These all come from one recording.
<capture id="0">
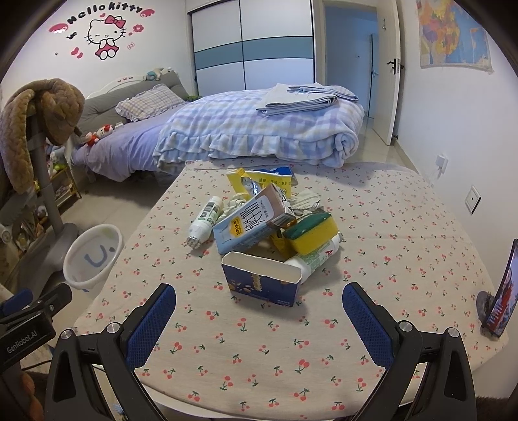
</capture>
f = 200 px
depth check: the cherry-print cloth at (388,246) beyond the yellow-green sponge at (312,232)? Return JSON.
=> {"estimate": true}
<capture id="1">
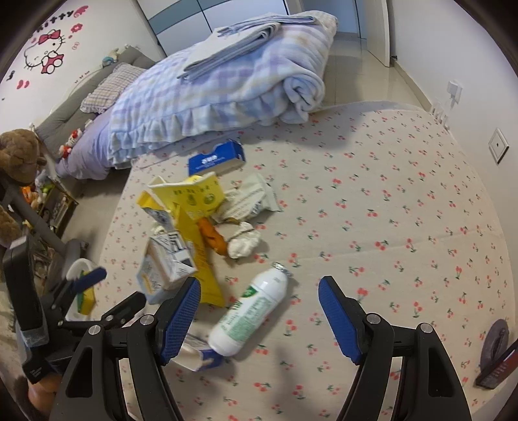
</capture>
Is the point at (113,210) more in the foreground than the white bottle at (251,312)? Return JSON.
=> {"estimate": false}
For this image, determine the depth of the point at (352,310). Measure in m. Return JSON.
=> {"estimate_m": 0.080}
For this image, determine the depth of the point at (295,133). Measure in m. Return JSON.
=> {"estimate_m": 0.336}
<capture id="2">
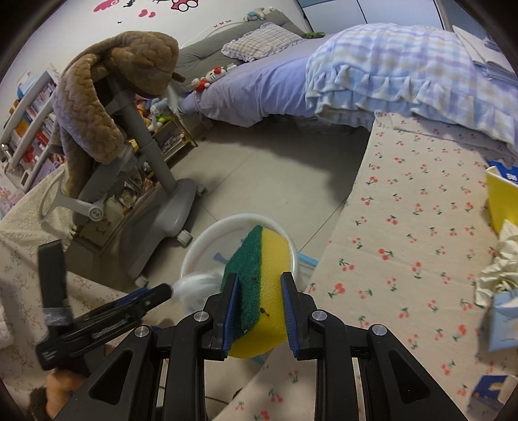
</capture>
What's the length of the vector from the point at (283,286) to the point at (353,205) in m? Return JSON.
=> {"estimate_m": 0.175}
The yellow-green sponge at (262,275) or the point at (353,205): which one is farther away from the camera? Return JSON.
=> {"estimate": "point at (353,205)"}
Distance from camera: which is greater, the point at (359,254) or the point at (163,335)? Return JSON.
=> {"estimate": "point at (359,254)"}
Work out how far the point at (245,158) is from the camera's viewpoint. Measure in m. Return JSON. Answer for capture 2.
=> {"estimate_m": 1.015}
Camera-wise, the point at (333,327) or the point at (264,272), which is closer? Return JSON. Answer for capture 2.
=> {"estimate": "point at (333,327)"}
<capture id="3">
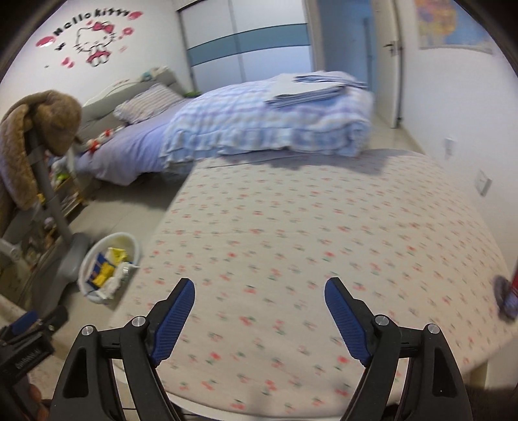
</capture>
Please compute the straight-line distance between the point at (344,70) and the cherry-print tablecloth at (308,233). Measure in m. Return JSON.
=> {"estimate_m": 4.010}
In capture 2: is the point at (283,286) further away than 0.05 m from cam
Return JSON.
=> {"estimate": true}
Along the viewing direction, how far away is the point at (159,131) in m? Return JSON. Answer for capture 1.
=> {"estimate_m": 0.366}
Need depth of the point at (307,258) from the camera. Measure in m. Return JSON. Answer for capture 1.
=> {"estimate_m": 0.230}
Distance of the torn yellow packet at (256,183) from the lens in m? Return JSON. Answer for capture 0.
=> {"estimate_m": 0.306}
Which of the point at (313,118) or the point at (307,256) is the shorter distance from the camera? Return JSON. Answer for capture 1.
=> {"estimate": "point at (307,256)"}
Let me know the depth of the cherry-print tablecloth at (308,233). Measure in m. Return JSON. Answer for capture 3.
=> {"estimate_m": 0.325}
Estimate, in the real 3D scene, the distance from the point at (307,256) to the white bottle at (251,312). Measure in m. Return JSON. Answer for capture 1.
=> {"estimate_m": 0.094}
